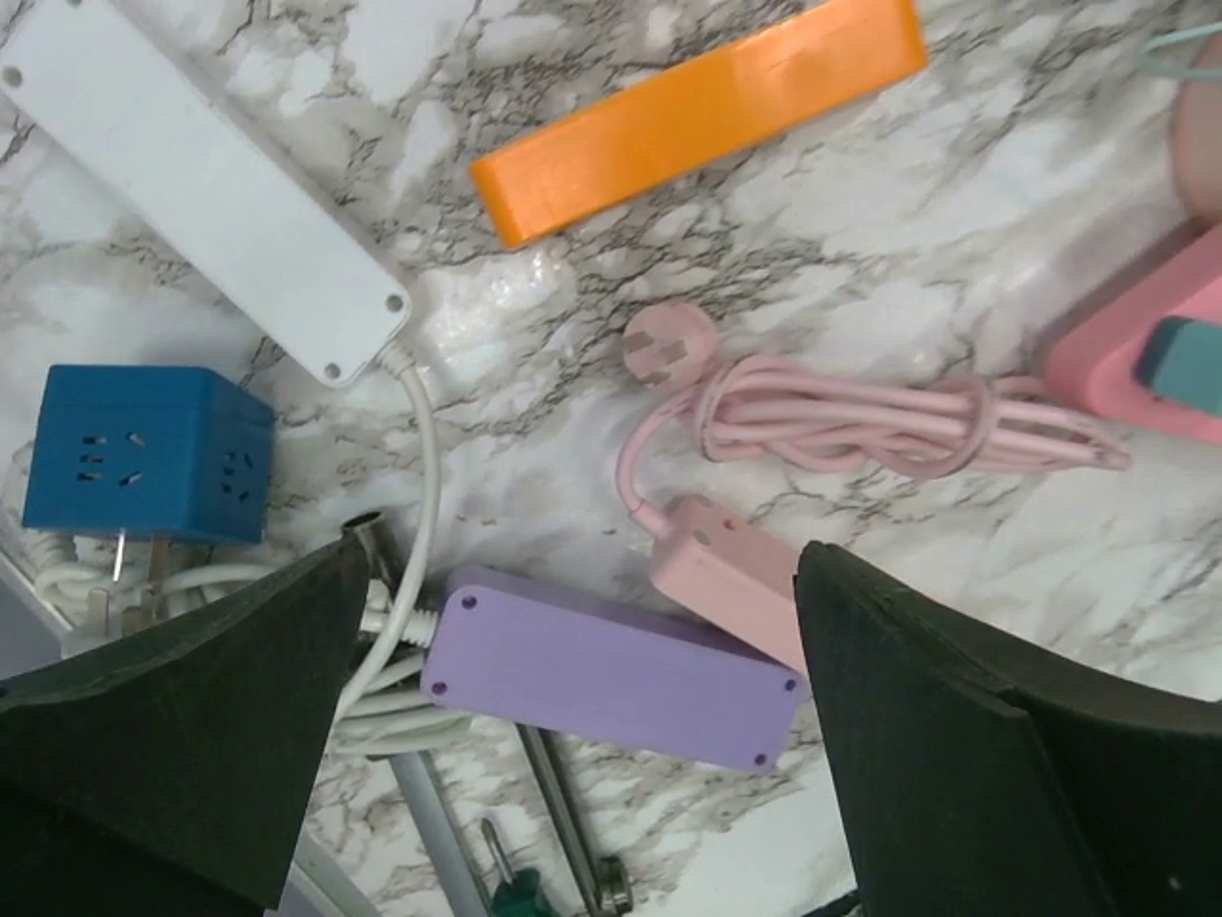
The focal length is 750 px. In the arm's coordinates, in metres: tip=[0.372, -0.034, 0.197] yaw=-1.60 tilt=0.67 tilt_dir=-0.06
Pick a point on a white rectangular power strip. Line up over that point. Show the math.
White rectangular power strip: pixel (86, 71)
Spot straight below the gripper: (593, 425)
Error right in the image: about -0.174 m
Error up in the image: about 0.132 m
Image right, in the arm's axes = (cos(yaw), sin(yaw)) = (cos(-1.60), sin(-1.60)) = (-0.029, -1.000)
Image up, in the arm's axes = (-sin(yaw), cos(yaw)) = (1.000, -0.029)
Move = error right * image right + error up * image up = -0.174 * (-0.029, -1.000) + 0.132 * (1.000, -0.029) = (0.137, 0.170) m
New position = tip + move = (0.372, -0.034) + (0.137, 0.170) = (0.509, 0.136) m
Length of the move = sqrt(0.137^2 + 0.170^2) = 0.218 m
Lined up before the move (within 0.02 m)? 0.218 >= 0.02, so no
